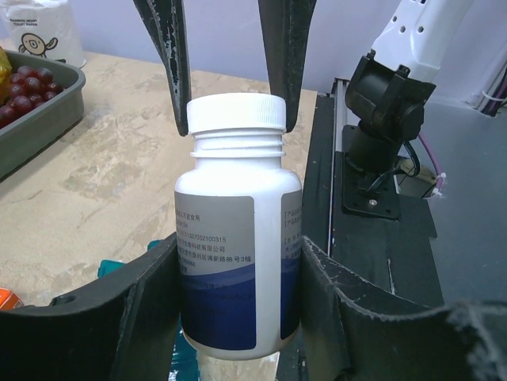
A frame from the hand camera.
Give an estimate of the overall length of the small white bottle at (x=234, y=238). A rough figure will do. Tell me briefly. I make the small white bottle at (x=234, y=238) about 9 cm.
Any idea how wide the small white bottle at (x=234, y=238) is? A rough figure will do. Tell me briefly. I'd estimate 5 cm.
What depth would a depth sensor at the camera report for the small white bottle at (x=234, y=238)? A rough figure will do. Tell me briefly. The depth is 10 cm.
